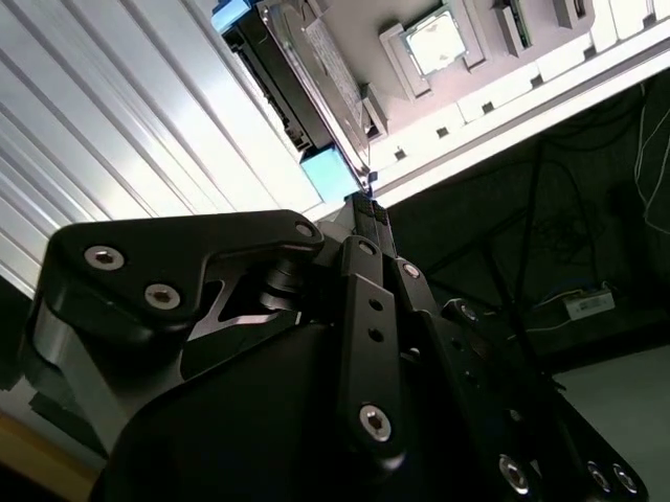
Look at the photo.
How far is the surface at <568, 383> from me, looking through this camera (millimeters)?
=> around 1594 millimeters
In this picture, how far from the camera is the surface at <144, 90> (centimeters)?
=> around 34.5 centimeters
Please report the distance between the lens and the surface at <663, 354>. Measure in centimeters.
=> around 153.5 centimeters
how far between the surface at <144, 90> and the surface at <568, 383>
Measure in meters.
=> around 1.772 meters
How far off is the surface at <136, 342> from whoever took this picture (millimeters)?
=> around 69 millimeters
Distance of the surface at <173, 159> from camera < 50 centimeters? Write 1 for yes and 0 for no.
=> 1
